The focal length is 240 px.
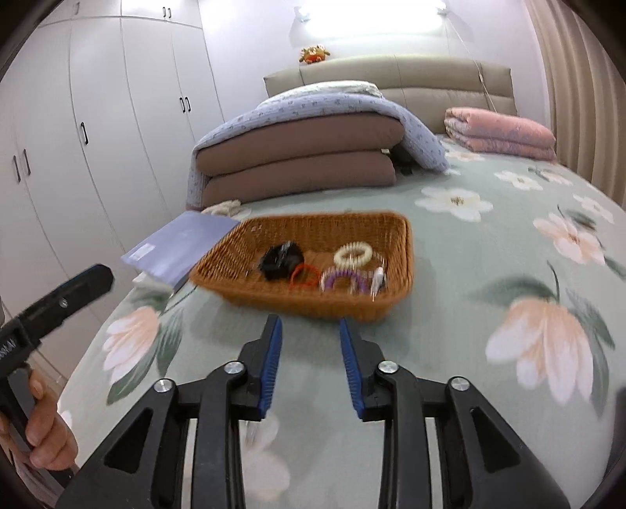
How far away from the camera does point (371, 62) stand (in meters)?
1.148

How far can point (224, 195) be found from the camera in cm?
69.6

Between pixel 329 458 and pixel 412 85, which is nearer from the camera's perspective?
pixel 329 458

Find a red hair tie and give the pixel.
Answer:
(305,276)

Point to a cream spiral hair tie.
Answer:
[353, 255]

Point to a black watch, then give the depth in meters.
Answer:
(280, 260), 0.302 meters

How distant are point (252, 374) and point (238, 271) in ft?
1.068

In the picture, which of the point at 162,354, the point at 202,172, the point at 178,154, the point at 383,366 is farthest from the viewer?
the point at 178,154

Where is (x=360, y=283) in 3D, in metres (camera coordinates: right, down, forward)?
(0.059, 0.027, 0.284)

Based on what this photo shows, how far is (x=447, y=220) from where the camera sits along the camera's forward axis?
412 mm

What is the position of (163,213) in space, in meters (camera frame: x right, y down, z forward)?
(-0.882, -0.281, 1.221)

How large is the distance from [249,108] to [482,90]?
182.4cm

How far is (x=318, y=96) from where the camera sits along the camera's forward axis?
54.1 cm

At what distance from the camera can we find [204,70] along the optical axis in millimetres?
1376

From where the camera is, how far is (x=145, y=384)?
232 mm

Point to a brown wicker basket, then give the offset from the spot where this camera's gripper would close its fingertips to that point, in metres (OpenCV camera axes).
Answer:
[395, 231], offset (0.119, -0.079, 0.200)

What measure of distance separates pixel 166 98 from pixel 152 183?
62.0 cm

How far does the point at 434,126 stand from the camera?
126.9 cm

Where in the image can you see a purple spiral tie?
(344,282)

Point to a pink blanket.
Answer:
(501,131)

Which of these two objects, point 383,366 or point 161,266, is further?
point 161,266

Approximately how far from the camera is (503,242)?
1.048ft

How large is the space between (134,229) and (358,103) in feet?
3.921
